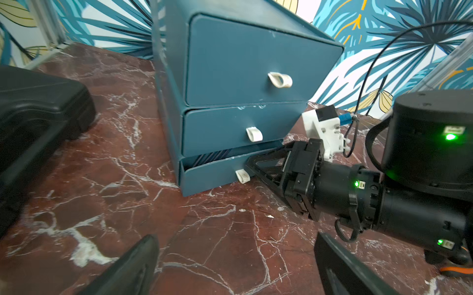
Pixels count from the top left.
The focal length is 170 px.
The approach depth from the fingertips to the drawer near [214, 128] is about 12.1 centimeters.
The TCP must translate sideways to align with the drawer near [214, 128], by 2.6 centimeters to the left.
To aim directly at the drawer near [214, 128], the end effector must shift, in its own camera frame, up.
